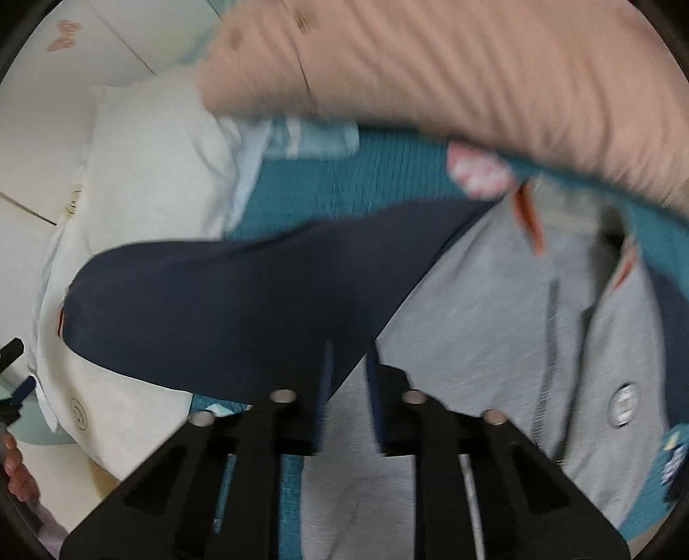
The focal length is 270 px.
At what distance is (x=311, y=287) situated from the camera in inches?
9.38

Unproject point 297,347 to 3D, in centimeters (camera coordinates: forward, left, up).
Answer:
(22.6, 3.7, -5.7)

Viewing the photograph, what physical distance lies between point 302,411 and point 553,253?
0.251 metres

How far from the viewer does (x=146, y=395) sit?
24.2 cm

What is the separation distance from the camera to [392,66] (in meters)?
0.158

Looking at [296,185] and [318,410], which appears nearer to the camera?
[318,410]

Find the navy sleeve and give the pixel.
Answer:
(224,302)

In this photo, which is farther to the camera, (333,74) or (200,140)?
(200,140)

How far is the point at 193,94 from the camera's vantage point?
24.6 cm

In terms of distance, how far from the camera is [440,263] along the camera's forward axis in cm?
21.9

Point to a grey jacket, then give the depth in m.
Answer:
[495, 328], 0.192 m

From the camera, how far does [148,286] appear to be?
0.799 ft

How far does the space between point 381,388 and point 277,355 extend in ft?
0.524

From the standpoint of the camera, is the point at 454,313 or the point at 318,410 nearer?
the point at 318,410

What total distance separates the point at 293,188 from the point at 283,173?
28mm

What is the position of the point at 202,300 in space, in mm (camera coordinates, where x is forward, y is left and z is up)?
(243, 141, -18)

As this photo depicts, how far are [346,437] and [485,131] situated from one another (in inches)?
12.16

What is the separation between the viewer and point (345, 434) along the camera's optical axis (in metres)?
0.210

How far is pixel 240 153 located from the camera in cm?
28.4
